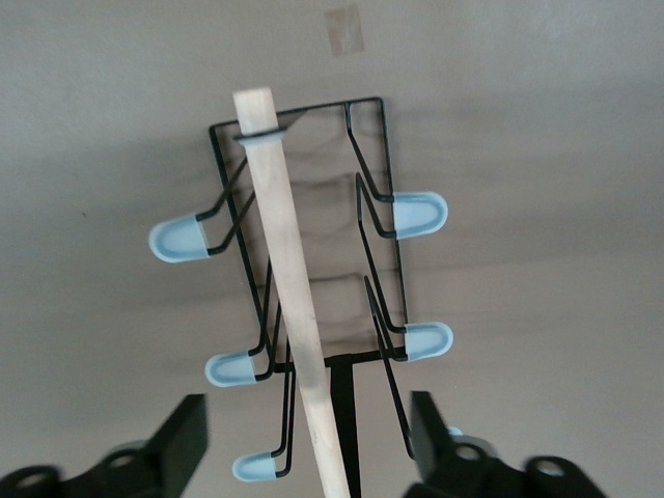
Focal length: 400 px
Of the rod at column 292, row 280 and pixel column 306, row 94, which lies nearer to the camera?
the rod at column 292, row 280

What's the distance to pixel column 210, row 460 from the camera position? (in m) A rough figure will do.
0.43 meters

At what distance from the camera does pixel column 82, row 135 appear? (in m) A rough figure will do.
0.30 meters

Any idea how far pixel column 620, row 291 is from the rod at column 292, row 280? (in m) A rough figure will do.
0.34 meters

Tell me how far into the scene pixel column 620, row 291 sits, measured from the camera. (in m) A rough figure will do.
0.36 meters

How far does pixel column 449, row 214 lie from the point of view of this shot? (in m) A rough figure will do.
0.33 meters

